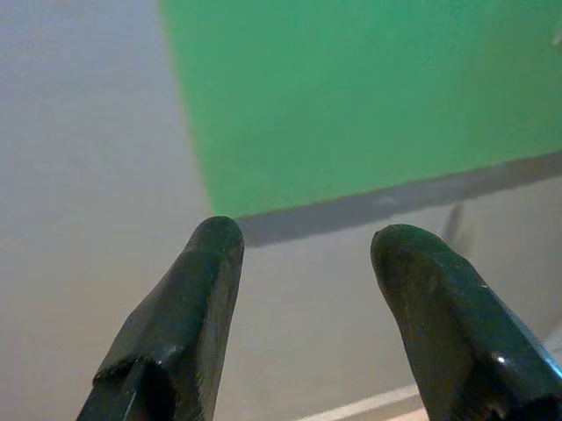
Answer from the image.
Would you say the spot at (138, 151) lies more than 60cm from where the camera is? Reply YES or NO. NO
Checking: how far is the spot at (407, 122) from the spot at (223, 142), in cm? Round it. 15cm
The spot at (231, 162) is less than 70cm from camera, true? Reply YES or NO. YES
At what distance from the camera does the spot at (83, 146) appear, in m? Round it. 0.25m
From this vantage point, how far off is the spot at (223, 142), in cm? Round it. 26cm
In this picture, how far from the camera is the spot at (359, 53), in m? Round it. 0.25m
